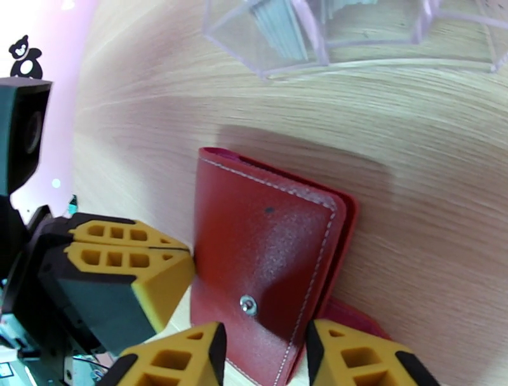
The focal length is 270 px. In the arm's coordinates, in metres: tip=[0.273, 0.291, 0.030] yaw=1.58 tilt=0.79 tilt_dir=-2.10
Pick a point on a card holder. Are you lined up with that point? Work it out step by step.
Card holder: at (274, 230)
Where the gripper would land if it went straight down: (279, 325)
Gap right in the image ~ -0.002 m
Gap up in the image ~ 0.038 m
Image right, in the arm's axes = (cos(yaw), sin(yaw)) = (cos(1.58), sin(1.58)) = (-0.009, 1.000)
Image up, in the arm's axes = (-sin(yaw), cos(yaw)) = (-1.000, -0.009)
Move = gap right * image right + gap up * image up = -0.002 * (-0.009, 1.000) + 0.038 * (-1.000, -0.009) = (-0.038, -0.002) m
Goal = tip + move = (0.273, 0.291) + (-0.038, -0.002) = (0.235, 0.289) m
Distance to move = sqrt((-0.038)**2 + (-0.002)**2) = 0.038 m
Lined up (within 0.02 m)? 0.038 >= 0.02, so no
